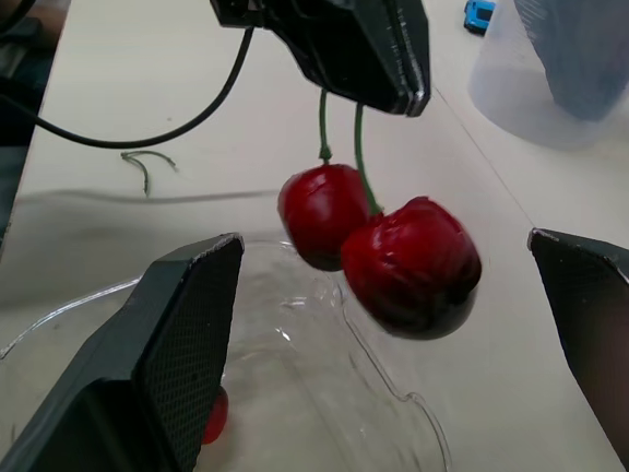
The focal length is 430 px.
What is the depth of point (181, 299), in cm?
6.7
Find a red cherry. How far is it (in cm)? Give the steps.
Position in the image: (411, 264)
Opposite edges: (375, 217), (458, 327)
Span in pixels = √((458 - 375)² + (327 - 217)²) = 138 px
True span ≈ 2.7 cm
Depth = focal length · true span / span in pixels = 430 · 2.7 / 138 = 8.4 cm
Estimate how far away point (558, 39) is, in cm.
38.2
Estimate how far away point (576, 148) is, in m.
0.451
